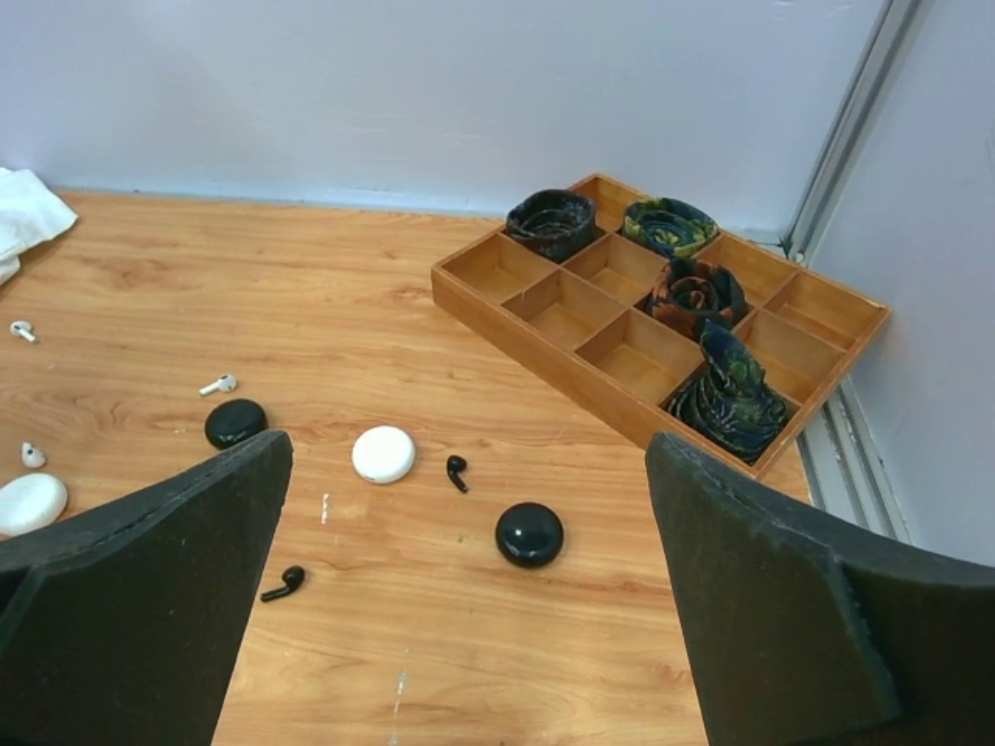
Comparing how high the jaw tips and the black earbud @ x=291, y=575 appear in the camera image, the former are higher.
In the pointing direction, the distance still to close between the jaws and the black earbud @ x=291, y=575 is 7.9 centimeters.
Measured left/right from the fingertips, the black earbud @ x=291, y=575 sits 13.3 centimeters to the left.
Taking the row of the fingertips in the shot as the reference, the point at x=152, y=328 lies above it.
